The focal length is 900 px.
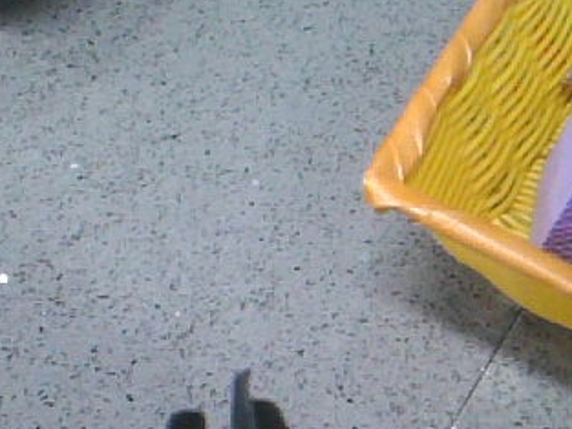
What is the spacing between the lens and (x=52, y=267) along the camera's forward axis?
0.36m

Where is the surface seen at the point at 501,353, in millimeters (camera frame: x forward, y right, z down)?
(348, 81, 52)

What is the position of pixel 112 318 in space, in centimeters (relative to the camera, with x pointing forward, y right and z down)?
(34.8, -6.8, 4.1)

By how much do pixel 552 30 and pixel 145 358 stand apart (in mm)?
220

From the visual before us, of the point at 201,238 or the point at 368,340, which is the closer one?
the point at 368,340

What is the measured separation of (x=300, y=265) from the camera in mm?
367

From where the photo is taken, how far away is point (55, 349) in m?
0.34

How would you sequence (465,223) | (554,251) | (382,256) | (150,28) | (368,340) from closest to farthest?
1. (465,223)
2. (554,251)
3. (368,340)
4. (382,256)
5. (150,28)

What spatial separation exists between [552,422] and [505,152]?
0.343ft

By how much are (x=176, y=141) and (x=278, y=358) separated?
0.382 ft

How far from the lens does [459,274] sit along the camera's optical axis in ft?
1.20

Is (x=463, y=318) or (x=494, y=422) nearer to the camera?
(x=494, y=422)

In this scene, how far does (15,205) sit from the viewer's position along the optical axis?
0.38m

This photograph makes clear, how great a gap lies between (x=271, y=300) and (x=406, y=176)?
0.09 m

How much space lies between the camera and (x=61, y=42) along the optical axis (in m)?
0.44

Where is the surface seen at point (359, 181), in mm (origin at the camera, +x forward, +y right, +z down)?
(393, 31, -14)

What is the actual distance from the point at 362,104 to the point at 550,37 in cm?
8.4

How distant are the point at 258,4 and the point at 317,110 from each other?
76mm

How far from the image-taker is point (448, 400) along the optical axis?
13.20 inches

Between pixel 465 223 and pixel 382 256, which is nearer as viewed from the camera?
pixel 465 223

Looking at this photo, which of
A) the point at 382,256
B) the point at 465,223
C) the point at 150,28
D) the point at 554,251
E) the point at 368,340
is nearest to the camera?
the point at 465,223

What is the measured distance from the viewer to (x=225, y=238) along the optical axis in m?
0.37

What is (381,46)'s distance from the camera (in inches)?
17.43
